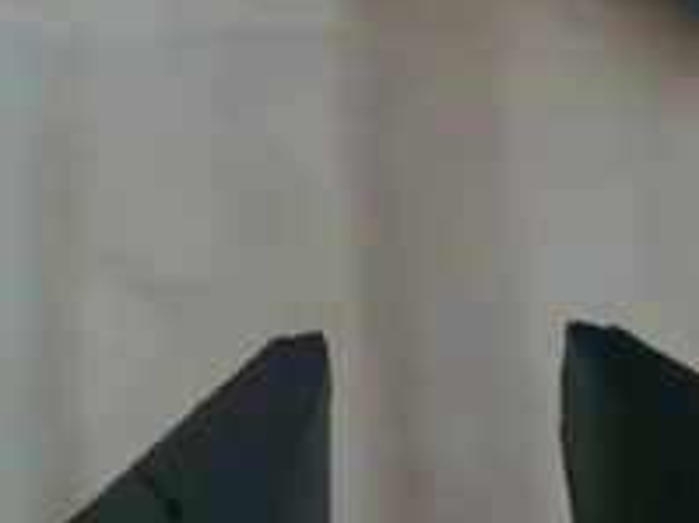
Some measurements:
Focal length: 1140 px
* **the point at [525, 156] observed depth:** 18 cm
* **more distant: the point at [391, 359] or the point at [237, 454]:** the point at [391, 359]
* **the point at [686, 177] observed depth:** 18 cm
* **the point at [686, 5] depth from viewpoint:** 19 cm
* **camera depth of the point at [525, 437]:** 17 cm
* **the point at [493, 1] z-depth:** 19 cm
